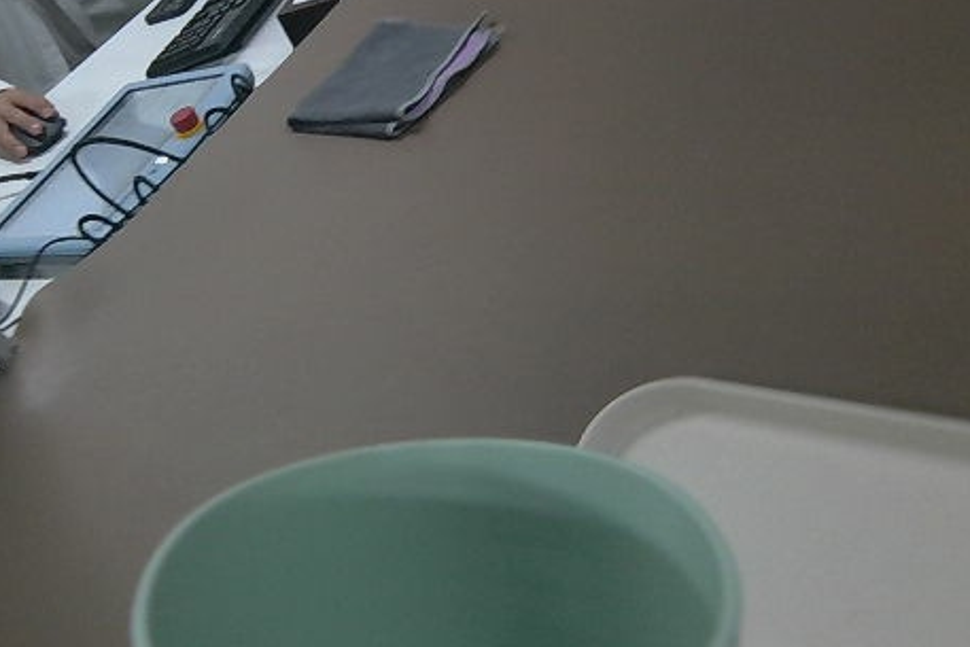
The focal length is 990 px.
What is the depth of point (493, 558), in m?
0.181
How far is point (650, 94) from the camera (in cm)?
56.6
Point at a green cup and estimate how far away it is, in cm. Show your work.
Position in the image: (504, 569)
Edges: (147, 568), (735, 568)
Apparent size = 735 − 147 = 588 px
Real size ≈ 10.7 cm
Distance from the camera = focal length × real size ÷ apparent size = 990 × 10.7 ÷ 588 = 18.0 cm
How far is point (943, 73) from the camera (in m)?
0.470
